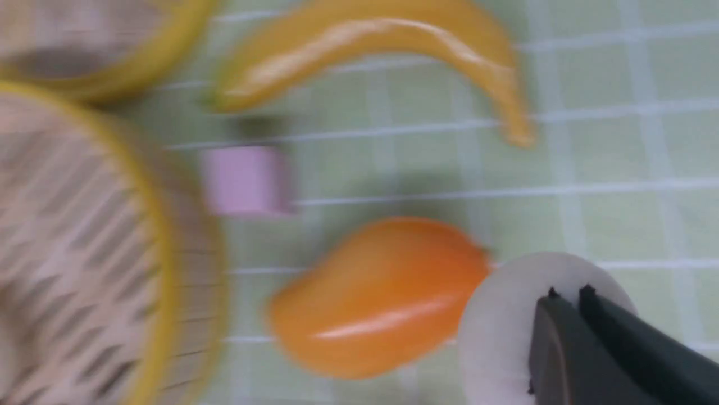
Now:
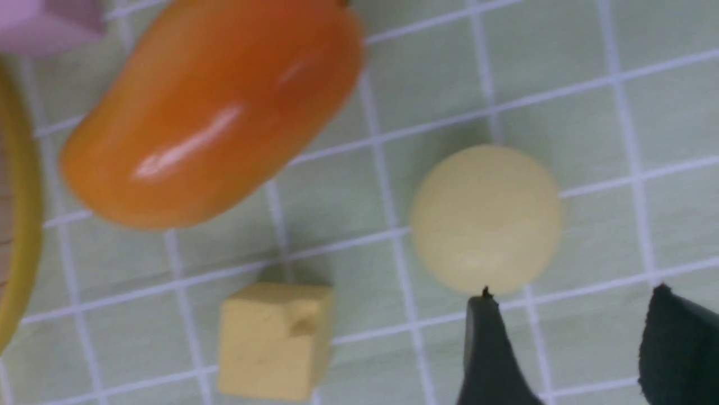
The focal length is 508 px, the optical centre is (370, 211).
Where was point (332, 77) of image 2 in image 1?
hidden
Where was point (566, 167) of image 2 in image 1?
out of view
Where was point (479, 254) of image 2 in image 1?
out of view
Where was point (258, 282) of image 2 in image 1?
out of view
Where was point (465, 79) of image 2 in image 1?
hidden
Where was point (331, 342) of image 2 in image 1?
out of view
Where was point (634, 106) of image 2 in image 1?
out of view
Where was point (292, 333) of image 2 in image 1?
out of view
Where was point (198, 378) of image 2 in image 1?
out of view
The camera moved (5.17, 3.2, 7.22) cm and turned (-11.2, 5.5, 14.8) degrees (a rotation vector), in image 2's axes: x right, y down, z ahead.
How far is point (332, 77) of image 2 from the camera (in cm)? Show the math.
Same point in image 1: hidden, so can't triangulate
Estimated depth ~ 17.7 cm
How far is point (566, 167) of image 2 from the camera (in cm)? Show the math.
Same point in image 1: out of view, so can't triangulate
Estimated depth ~ 20.5 cm
